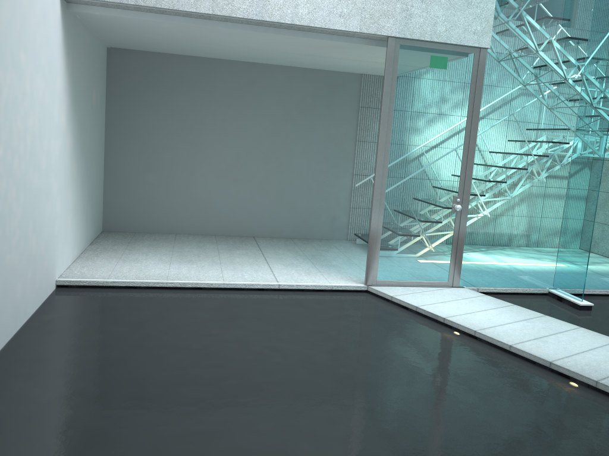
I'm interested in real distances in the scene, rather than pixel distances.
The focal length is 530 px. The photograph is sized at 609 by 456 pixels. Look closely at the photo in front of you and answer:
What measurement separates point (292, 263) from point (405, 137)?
1623mm

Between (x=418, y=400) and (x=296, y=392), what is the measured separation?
61 cm

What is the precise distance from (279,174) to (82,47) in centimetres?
253

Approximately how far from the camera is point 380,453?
2153 millimetres

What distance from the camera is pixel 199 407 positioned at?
7.87 ft

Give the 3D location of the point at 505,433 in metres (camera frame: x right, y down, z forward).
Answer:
(0.91, 1.01, 2.38)

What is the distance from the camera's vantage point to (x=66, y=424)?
2.18m

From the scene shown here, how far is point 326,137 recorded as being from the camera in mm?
6233

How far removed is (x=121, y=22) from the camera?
424cm

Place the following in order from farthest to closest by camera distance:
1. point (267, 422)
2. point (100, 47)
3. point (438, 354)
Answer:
point (100, 47)
point (438, 354)
point (267, 422)

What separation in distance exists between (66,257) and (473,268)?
3.43 m

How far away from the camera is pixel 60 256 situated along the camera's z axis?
406 cm

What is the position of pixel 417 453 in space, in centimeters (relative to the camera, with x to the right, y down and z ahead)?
(46, 101, 217)

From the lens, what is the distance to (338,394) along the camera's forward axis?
2625 millimetres

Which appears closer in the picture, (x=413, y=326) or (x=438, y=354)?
(x=438, y=354)

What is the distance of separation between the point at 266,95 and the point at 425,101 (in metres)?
2.25

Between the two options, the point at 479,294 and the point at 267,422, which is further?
the point at 479,294

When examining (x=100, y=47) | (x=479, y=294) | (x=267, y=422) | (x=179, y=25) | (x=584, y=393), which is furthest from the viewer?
(x=100, y=47)

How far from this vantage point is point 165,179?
5.93m

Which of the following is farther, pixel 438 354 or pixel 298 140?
pixel 298 140

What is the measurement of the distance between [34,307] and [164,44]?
287 centimetres

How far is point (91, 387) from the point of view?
251 cm

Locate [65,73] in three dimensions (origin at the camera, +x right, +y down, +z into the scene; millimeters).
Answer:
(-1780, -1012, 3919)
